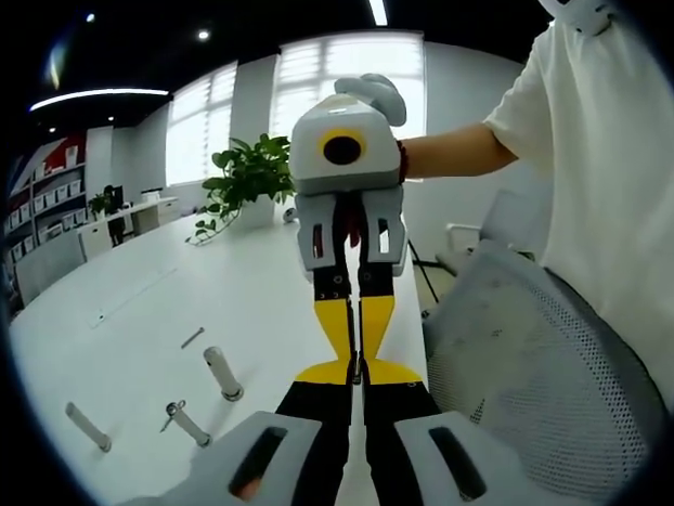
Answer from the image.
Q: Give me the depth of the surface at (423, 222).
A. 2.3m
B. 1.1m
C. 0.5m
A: A.
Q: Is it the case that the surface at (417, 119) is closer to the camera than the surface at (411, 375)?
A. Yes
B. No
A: B.
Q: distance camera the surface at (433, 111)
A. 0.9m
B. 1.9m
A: B.
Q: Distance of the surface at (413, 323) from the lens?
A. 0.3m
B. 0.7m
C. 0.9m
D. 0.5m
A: A.
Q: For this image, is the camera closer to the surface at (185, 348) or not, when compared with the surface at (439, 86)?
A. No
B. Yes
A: B.
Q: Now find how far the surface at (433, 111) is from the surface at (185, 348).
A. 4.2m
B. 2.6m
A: B.
